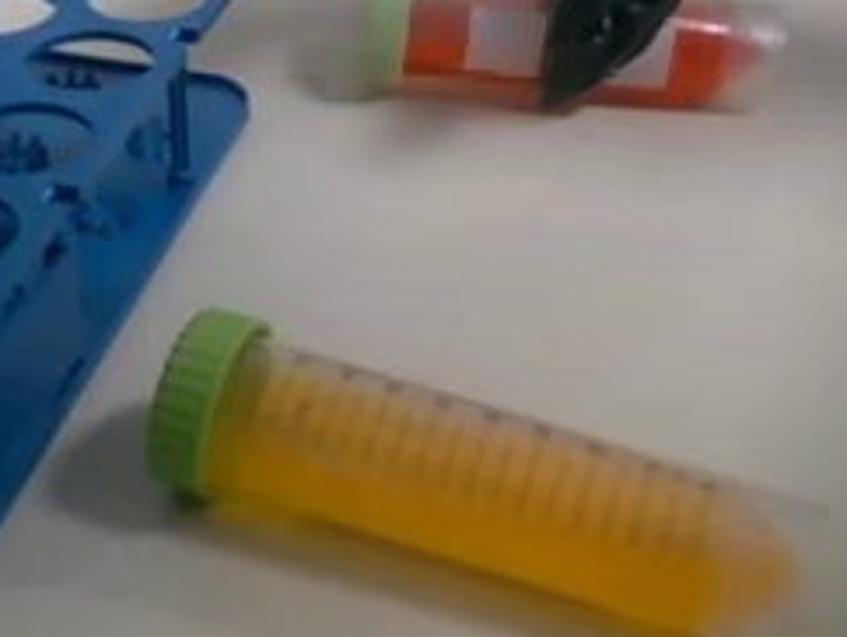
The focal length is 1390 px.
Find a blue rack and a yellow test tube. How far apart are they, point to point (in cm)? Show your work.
Blue rack: pixel (19, 208), depth ≈ 25.2 cm
Yellow test tube: pixel (260, 425), depth ≈ 23.8 cm
Difference in the image plane ≈ 5.8 cm
Depth difference = 25.2 - 23.8 = 1.4 cm
Straight-line distance = sqrt(difference in the image plane^2 + depth difference^2) = sqrt(5.8^2 + 1.4^2) = 6.0 cm
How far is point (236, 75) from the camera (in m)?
0.392
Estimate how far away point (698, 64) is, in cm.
36.9
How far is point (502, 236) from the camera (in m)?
0.329
